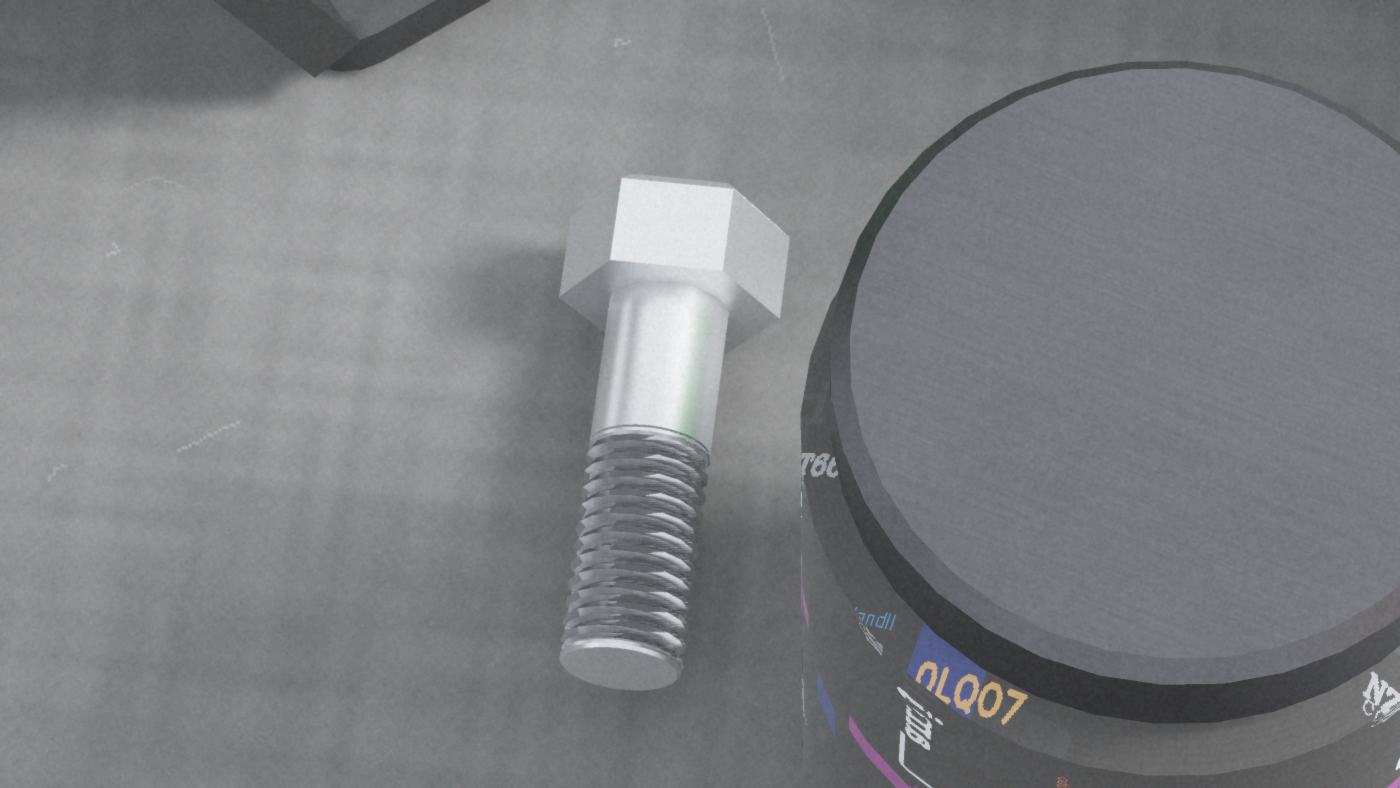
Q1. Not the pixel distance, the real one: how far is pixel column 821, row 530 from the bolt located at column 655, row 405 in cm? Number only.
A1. 10.0

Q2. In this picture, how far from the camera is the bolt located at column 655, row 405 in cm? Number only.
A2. 56.4

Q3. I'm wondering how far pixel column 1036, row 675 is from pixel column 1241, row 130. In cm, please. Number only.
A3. 6.2

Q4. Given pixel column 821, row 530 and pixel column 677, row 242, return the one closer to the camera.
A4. pixel column 821, row 530

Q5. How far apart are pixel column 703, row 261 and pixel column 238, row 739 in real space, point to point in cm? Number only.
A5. 8.5

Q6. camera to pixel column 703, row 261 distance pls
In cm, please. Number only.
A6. 56.7

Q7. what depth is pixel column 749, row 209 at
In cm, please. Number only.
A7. 57.4

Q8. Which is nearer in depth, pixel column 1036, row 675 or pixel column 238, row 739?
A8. pixel column 1036, row 675

